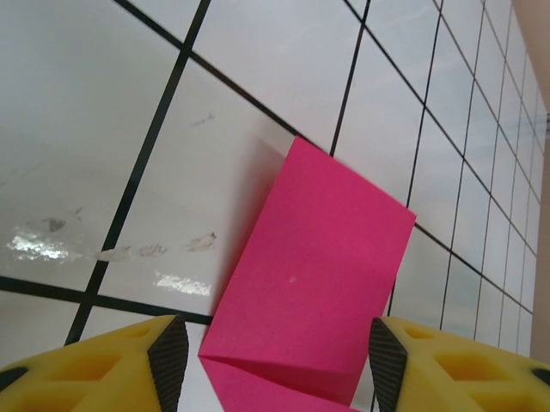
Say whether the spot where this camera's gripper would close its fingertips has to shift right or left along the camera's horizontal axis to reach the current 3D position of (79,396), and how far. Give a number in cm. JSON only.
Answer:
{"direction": "left", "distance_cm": 3.5}

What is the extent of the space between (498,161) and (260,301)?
0.429m

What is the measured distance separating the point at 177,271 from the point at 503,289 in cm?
47.8

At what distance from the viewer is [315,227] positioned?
0.166 metres

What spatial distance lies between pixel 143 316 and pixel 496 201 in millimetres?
455

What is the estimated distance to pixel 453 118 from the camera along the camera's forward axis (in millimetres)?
331

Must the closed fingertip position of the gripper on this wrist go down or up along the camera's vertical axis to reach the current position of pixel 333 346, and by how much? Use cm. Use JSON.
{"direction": "down", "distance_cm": 3.7}

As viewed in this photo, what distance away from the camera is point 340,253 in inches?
6.90

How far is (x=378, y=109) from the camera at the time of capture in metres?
0.235

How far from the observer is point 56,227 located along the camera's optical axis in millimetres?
105

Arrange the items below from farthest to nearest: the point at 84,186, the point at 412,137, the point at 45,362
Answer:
the point at 412,137 > the point at 84,186 > the point at 45,362

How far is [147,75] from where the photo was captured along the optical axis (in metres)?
0.125

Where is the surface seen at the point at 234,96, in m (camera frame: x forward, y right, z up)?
(0.152, -0.018, 0.050)

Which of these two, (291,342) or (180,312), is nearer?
(180,312)

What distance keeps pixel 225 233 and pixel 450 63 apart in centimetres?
30.3

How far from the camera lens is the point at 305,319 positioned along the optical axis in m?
0.164

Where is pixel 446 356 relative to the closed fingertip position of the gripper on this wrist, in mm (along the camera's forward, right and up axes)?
(-24, 35, 3)

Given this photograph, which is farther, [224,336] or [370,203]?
[370,203]

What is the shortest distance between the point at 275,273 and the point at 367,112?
0.435 ft

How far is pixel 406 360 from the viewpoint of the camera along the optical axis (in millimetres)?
70

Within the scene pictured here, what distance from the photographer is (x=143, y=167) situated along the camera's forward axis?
124 mm

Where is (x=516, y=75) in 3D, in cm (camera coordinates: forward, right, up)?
(50.6, 36.6, 20.0)

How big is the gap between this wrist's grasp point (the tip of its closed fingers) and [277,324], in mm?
65

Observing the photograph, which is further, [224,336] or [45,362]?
[224,336]

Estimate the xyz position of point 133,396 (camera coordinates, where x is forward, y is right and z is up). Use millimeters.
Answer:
(64, -27, -36)

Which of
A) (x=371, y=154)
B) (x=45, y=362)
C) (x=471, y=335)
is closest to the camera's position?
(x=45, y=362)

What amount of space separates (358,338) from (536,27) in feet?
2.012
